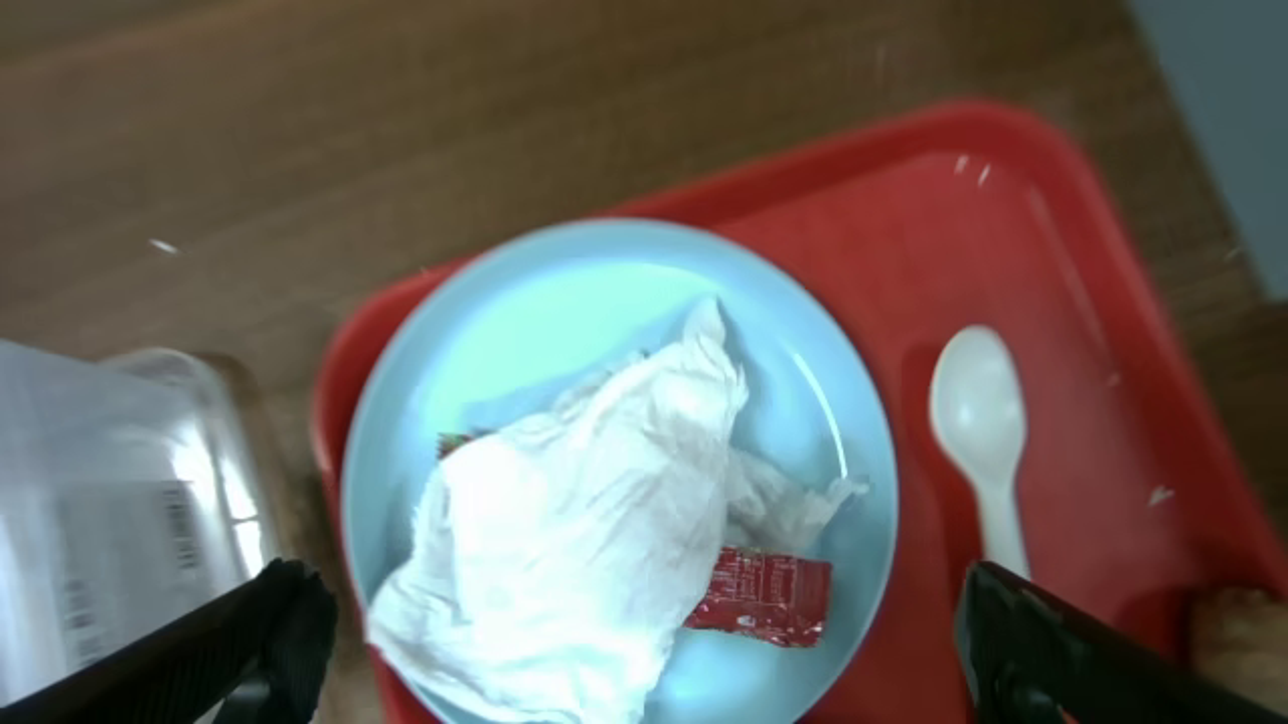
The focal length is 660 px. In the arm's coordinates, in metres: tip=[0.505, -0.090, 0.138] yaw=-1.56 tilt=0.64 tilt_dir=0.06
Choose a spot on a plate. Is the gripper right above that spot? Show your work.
Plate: at (604, 322)
Where the gripper would land: (653, 534)
Gap right in the image: about -0.018 m
Gap up in the image: about 0.073 m
Image right, in the arm's axes = (cos(yaw), sin(yaw)) = (cos(-1.56), sin(-1.56)) = (0.011, -1.000)
Image up, in the arm's axes = (-sin(yaw), cos(yaw)) = (1.000, 0.011)
Move = gap right * image right + gap up * image up = -0.018 * (0.011, -1.000) + 0.073 * (1.000, 0.011) = (0.073, 0.019) m
New position = tip + move = (0.505, -0.090) + (0.073, 0.019) = (0.578, -0.071) m
Length of the move = sqrt(0.073^2 + 0.019^2) = 0.075 m
Lined up (within 0.02 m)? 0.075 >= 0.02, so no
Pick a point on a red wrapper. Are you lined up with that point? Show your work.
Red wrapper: at (765, 598)
Where the gripper would land: (653, 534)
Gap right in the image: about 0.034 m
Gap up in the image: about -0.017 m
Image right, in the arm's axes = (cos(yaw), sin(yaw)) = (cos(-1.56), sin(-1.56)) = (0.011, -1.000)
Image up, in the arm's axes = (-sin(yaw), cos(yaw)) = (1.000, 0.011)
Move = gap right * image right + gap up * image up = 0.034 * (0.011, -1.000) + (-0.017) * (1.000, 0.011) = (-0.017, -0.034) m
New position = tip + move = (0.505, -0.090) + (-0.017, -0.034) = (0.488, -0.124) m
Length of the move = sqrt((-0.017)^2 + (-0.034)^2) = 0.038 m
Lined up (within 0.02 m)? 0.038 >= 0.02, so no
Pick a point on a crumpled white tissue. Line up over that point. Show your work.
Crumpled white tissue: at (566, 523)
Where the gripper would land: (653, 534)
Gap right in the image: about -0.028 m
Gap up in the image: about 0.003 m
Image right, in the arm's axes = (cos(yaw), sin(yaw)) = (cos(-1.56), sin(-1.56)) = (0.011, -1.000)
Image up, in the arm's axes = (-sin(yaw), cos(yaw)) = (1.000, 0.011)
Move = gap right * image right + gap up * image up = -0.028 * (0.011, -1.000) + 0.003 * (1.000, 0.011) = (0.003, 0.028) m
New position = tip + move = (0.505, -0.090) + (0.003, 0.028) = (0.508, -0.062) m
Length of the move = sqrt(0.003^2 + 0.028^2) = 0.028 m
Lined up before the move (within 0.02 m)? 0.028 >= 0.02, so no
